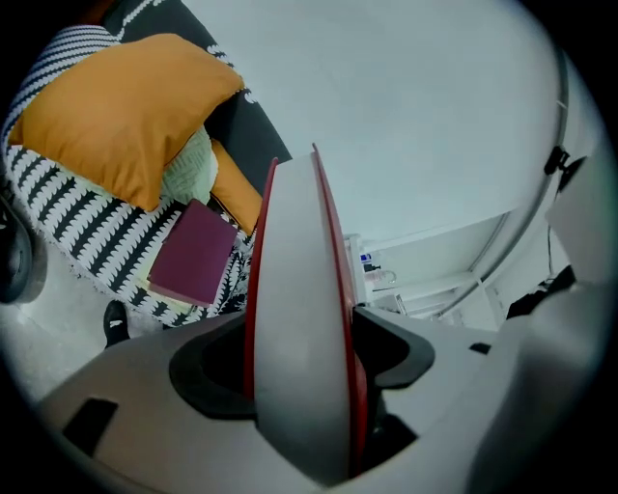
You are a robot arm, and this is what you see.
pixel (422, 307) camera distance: 248 centimeters
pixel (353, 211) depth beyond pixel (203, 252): 52 centimeters
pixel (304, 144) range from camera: 55 centimeters
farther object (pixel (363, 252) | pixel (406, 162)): Pixel (363, 252)
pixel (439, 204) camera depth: 71 centimeters
